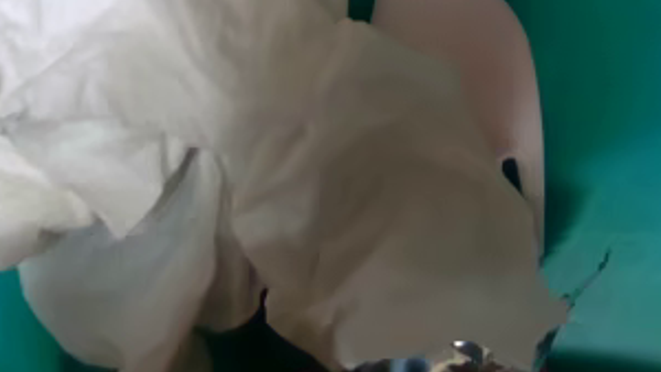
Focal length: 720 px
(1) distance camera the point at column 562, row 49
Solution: approx. 122 millimeters
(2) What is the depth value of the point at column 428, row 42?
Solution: approx. 118 millimeters
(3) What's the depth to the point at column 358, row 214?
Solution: approx. 106 millimeters
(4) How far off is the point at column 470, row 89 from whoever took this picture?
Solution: approx. 118 millimeters
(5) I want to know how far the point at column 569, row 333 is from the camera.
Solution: approx. 141 millimeters
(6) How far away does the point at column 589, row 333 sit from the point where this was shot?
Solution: approx. 140 millimeters
